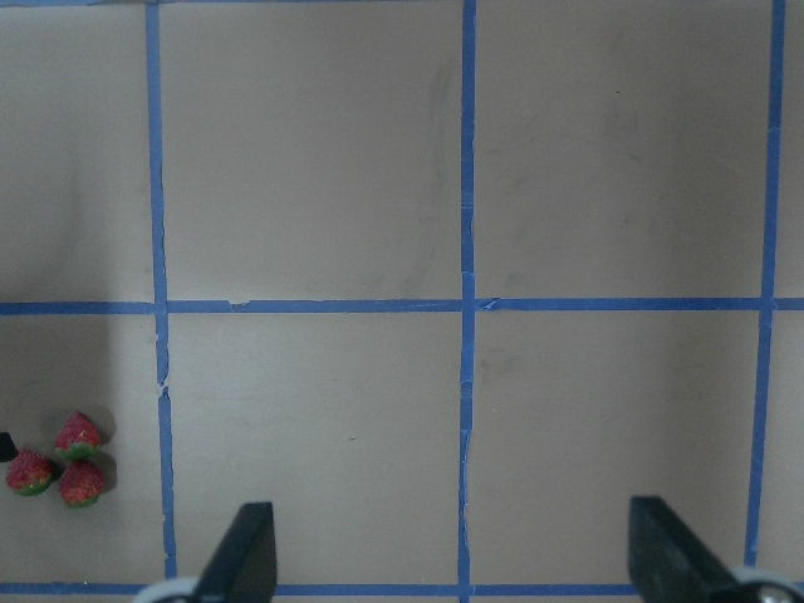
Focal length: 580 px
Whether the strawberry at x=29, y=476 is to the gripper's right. Nope
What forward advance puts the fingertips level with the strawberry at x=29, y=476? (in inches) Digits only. 11.0
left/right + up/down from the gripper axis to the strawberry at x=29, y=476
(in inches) 12.1 to the left and 4.2 down
